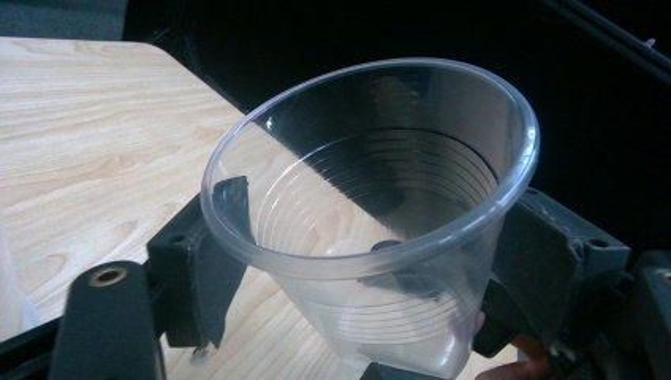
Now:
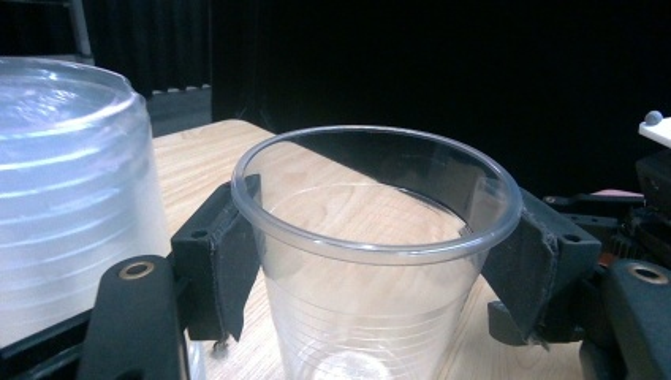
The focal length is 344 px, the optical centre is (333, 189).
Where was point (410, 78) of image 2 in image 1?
[353, 54]
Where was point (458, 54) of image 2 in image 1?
[403, 46]
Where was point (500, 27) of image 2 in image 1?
[447, 33]
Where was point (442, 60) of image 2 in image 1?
[387, 47]
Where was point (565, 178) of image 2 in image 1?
hidden
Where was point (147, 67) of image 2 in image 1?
out of view
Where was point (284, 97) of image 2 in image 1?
[216, 31]
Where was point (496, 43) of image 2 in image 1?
[439, 47]
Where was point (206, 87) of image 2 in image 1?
out of view
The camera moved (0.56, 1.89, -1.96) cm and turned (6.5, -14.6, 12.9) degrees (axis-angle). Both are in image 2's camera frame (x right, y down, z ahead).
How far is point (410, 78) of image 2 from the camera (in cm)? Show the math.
Same point in image 1: (353, 54)
Lens distortion: small
Without the rotation = (353, 54) rotated by (-6.5, 14.6, -12.9) degrees = (414, 82)
Parallax in x = 414 - 410 = 4 px, too small to triangulate
Estimated depth: about 92.7 cm
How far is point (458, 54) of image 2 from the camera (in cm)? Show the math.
Same point in image 1: (403, 46)
Lens distortion: small
Without the rotation = (403, 46) rotated by (-6.5, 14.6, -12.9) degrees = (463, 59)
Parallax in x = 463 - 458 = 5 px, too small to triangulate
Estimated depth: about 83.7 cm
